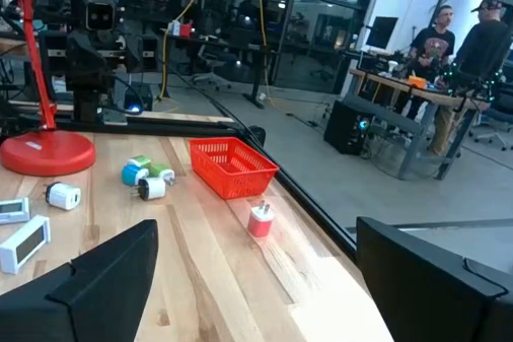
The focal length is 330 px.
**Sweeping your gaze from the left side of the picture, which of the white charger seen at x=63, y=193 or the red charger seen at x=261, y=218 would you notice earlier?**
the white charger

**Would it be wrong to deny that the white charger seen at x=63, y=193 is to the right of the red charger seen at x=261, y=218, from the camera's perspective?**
no

